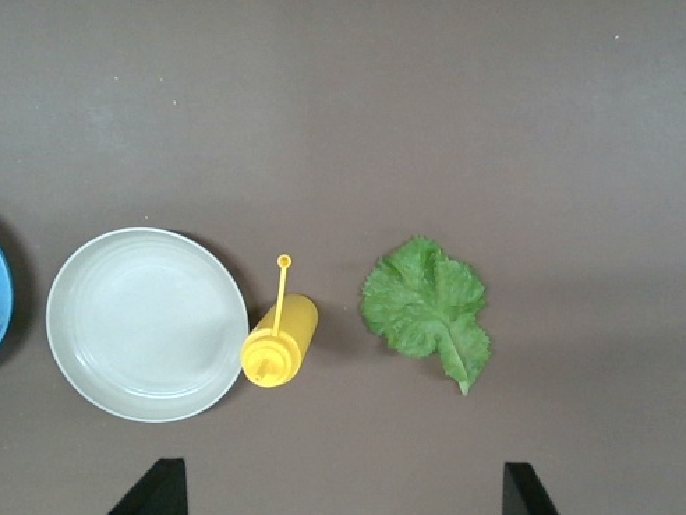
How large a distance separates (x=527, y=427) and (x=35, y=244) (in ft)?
1.783

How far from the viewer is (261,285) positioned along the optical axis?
1.827 feet

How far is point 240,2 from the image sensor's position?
1.711 ft

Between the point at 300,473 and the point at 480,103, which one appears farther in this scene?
the point at 300,473

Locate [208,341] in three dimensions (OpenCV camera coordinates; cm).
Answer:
(-13.7, 8.6, 56.1)

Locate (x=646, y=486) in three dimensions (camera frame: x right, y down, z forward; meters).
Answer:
(0.340, 0.257, 0.568)

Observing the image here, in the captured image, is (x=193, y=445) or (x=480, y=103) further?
(x=193, y=445)

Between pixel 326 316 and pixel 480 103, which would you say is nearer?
pixel 480 103

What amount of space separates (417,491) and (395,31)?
479 millimetres

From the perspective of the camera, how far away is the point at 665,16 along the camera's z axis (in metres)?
0.504

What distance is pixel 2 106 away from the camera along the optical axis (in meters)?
0.545

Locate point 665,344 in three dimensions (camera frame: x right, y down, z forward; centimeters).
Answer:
(34.5, 9.2, 54.5)

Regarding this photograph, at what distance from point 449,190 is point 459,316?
12.7 cm

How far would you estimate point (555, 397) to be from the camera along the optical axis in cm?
55.9

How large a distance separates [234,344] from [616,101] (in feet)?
1.478

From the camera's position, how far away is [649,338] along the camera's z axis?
545 mm

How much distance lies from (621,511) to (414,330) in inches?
12.73

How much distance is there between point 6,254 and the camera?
1.850ft

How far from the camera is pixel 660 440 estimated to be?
1.835 feet

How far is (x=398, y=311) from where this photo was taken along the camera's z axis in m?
0.545

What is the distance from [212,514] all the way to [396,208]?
0.390 meters
